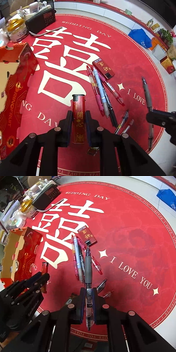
<question>For this photo, is the round red wedding mat at 128,44 or the red lighter at 78,119 closer to the camera?</question>
<answer>The red lighter</answer>
<question>For this photo, is point 113,83 or point 17,79 closer to the camera?</question>
<answer>Point 17,79</answer>
<question>For this photo, is the open red-and-gold cardboard fruit box at 13,84 or point 138,92 closer to the camera?</question>
<answer>The open red-and-gold cardboard fruit box at 13,84</answer>
<question>Please determine how far apart the round red wedding mat at 128,44 and the red lighter at 78,119 are.</question>
<answer>37.5 cm</answer>
<question>In this picture, how far from the camera is point 99,94?</question>
<answer>21.1 cm</answer>
<question>Tell me the distance between the open red-and-gold cardboard fruit box at 13,84 and point 113,83.</question>
<answer>25.3 cm</answer>
<question>please estimate depth for point 112,74</question>
<answer>23.1 cm</answer>
